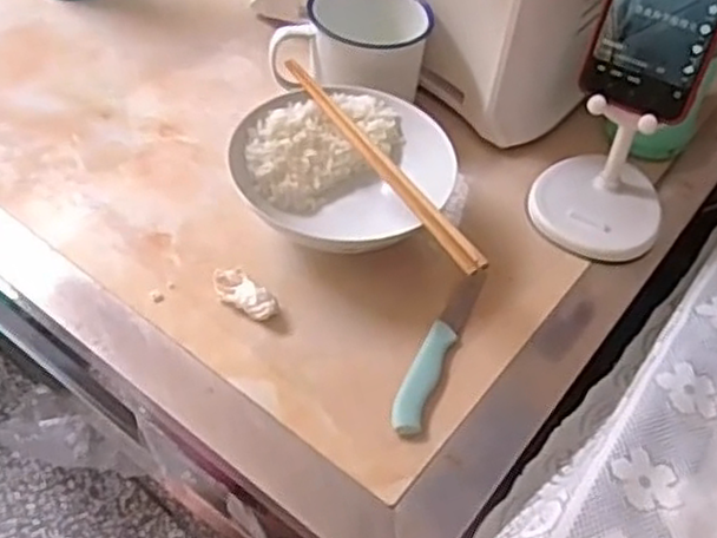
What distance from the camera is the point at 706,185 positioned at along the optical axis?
68.9 centimetres

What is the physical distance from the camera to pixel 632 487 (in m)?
0.469

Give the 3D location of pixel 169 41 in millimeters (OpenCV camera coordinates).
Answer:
(-167, -201, 744)

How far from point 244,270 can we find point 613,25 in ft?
0.975

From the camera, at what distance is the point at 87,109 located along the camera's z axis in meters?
0.675

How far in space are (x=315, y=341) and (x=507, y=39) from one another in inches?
10.38

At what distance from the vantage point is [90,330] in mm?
541

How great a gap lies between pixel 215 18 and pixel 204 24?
1.5 cm

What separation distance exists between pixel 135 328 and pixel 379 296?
0.527ft

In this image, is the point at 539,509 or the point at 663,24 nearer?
the point at 539,509

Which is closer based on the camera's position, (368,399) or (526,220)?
(368,399)

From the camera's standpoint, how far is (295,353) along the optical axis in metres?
0.543

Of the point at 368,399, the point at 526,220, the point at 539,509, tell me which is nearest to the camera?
the point at 539,509

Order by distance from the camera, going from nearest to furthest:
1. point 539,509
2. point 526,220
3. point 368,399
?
point 539,509, point 368,399, point 526,220

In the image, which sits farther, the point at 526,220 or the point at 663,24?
the point at 526,220

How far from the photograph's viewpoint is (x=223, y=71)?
2.383 ft

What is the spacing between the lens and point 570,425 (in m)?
0.571

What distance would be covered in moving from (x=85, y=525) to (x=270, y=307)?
0.585m

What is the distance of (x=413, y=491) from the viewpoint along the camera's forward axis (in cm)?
48.5

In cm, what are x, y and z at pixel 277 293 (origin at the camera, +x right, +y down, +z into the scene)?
(-5.4, 1.6, 57.1)

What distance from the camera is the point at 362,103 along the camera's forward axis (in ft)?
2.022

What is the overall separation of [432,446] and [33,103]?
1.382 feet

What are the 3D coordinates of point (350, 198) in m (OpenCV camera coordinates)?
(-0.005, -0.052, 0.619)
